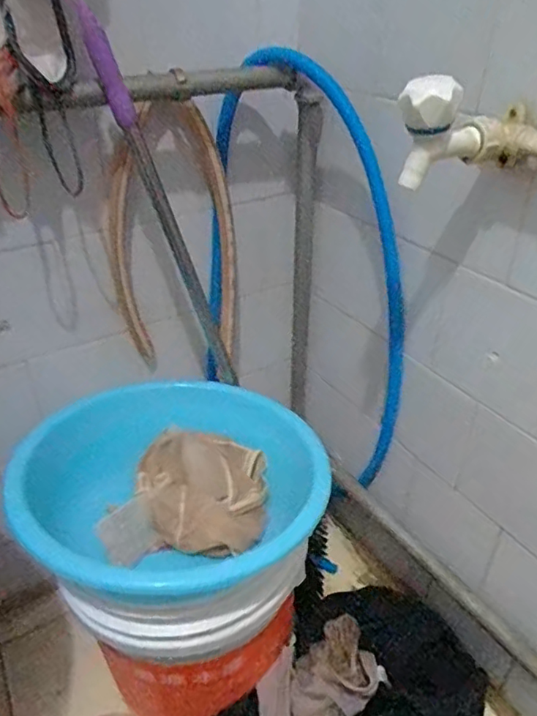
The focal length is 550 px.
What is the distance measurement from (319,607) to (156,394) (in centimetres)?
43.8

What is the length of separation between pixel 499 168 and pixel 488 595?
0.534 m

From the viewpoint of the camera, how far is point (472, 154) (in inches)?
18.50

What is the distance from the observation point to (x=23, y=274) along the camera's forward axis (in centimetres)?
68.8

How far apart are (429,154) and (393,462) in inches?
20.01

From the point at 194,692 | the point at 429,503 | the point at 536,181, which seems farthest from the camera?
the point at 429,503

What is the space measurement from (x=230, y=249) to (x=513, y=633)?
0.628 metres

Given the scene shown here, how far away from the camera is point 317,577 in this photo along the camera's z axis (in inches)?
37.97

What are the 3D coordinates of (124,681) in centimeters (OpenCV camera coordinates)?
(-17.0, 38.1, 65.1)

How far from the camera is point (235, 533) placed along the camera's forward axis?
0.644 m

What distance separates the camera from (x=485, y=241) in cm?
57.0

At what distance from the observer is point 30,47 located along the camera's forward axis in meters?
0.526

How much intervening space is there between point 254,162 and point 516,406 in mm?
471

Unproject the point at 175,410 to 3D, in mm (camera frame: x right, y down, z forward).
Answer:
(-131, 73, 774)

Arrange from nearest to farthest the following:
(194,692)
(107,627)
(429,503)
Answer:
(107,627), (194,692), (429,503)

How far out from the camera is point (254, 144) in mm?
759

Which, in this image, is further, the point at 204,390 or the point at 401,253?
the point at 204,390

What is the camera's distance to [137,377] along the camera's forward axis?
33.20 inches

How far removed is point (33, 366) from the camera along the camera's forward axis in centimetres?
74.9

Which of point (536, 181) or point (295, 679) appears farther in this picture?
point (295, 679)

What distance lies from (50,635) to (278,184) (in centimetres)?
81.5

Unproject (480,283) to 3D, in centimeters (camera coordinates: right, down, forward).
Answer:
(22.9, -8.0, 59.6)

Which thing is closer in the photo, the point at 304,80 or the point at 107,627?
the point at 107,627
